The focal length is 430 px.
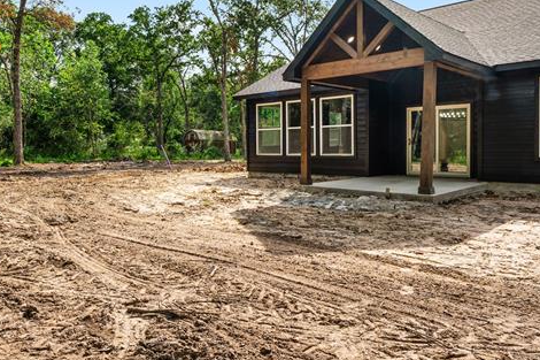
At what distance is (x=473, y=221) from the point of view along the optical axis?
23.6 feet

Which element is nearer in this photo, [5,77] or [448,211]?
[448,211]

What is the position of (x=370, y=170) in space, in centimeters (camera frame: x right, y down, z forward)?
(282, -34, 1273)

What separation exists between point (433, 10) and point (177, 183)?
1046 cm

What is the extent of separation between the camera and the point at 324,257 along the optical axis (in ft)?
16.9

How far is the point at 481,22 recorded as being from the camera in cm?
1296

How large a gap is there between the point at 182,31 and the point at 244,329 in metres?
25.7

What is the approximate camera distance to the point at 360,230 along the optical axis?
21.4 feet

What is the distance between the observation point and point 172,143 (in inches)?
1174

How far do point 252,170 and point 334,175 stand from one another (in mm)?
3184

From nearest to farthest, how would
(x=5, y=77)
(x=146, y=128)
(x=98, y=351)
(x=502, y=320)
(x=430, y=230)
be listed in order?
(x=98, y=351), (x=502, y=320), (x=430, y=230), (x=5, y=77), (x=146, y=128)

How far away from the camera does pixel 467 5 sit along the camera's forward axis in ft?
47.7

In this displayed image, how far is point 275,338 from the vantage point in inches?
124

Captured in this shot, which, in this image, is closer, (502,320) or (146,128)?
(502,320)

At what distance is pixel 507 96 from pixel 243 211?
7001 millimetres

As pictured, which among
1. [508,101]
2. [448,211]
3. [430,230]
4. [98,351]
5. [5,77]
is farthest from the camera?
[5,77]

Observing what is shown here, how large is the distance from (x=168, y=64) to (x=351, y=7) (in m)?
20.1

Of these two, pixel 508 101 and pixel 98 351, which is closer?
pixel 98 351

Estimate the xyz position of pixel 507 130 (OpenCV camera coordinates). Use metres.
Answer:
(5.51, -1.23, 10.53)

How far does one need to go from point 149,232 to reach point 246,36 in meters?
23.5

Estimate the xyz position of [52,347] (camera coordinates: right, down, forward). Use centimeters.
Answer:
(-151, 114, 294)

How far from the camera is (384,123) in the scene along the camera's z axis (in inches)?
511

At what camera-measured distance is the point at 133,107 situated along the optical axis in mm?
29194
